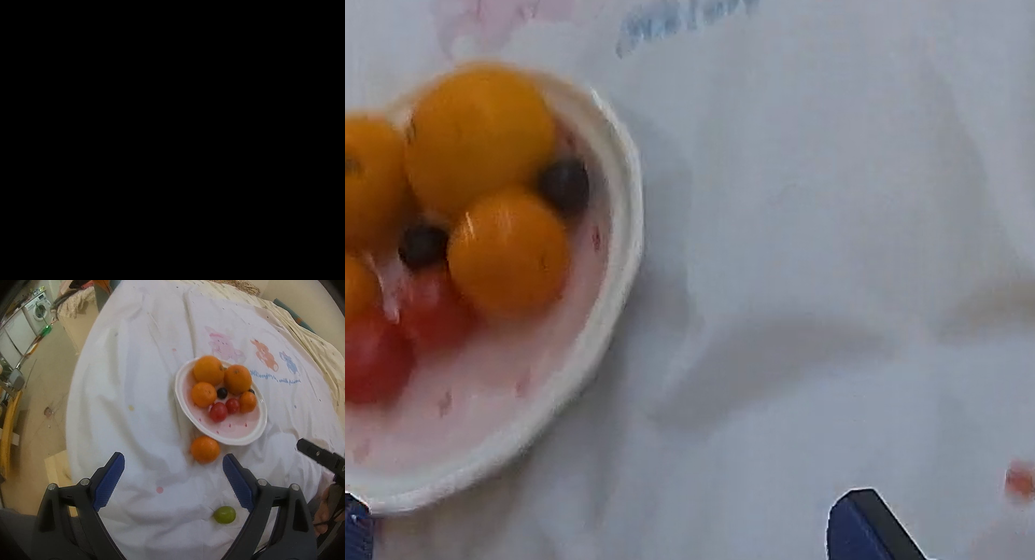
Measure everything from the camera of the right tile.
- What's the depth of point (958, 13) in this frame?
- Its depth is about 223mm.
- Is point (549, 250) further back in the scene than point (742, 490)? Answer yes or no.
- Yes
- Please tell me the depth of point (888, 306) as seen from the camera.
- The depth is 195mm.
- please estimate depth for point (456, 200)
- The depth is 232mm.
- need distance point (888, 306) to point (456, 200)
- Roughly 154mm in a straight line.
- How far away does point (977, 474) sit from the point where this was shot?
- It's roughly 163mm from the lens.
